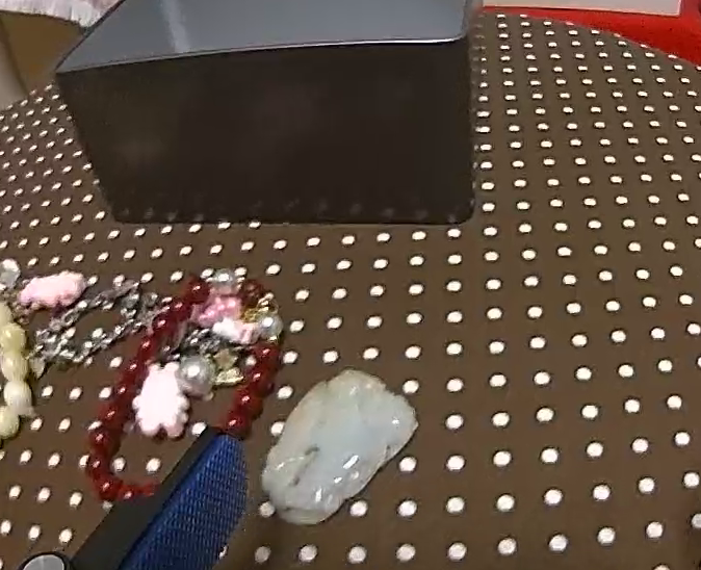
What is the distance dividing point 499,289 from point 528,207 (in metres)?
0.040

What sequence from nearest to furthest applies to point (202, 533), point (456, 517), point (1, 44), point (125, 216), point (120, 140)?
point (202, 533) < point (456, 517) < point (120, 140) < point (125, 216) < point (1, 44)

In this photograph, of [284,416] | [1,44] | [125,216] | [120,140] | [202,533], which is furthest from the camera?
[1,44]

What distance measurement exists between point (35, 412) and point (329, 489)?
0.344ft

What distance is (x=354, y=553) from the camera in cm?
14.7

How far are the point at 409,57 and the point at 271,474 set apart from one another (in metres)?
0.117

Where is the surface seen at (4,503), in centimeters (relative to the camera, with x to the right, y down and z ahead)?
(-10.9, 6.5, 16.8)

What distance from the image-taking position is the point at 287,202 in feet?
0.724

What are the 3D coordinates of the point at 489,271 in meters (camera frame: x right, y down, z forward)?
(0.043, -0.004, 0.199)

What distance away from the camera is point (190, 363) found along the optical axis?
0.593ft

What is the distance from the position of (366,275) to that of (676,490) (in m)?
0.113

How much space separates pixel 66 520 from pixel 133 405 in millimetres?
40

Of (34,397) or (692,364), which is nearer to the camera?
(692,364)

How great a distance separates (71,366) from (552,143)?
7.68 inches

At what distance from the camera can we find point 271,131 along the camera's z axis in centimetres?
19.9

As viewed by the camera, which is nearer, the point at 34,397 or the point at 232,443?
the point at 232,443

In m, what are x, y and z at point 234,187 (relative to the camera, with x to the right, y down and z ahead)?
(-0.041, -0.033, 0.220)

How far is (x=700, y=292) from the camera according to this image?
7.04 inches

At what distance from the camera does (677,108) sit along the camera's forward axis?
24.6cm

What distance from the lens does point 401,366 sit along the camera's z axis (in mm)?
181

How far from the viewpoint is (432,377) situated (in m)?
0.177

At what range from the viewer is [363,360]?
184 millimetres

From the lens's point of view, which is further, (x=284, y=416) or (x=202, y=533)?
(x=284, y=416)
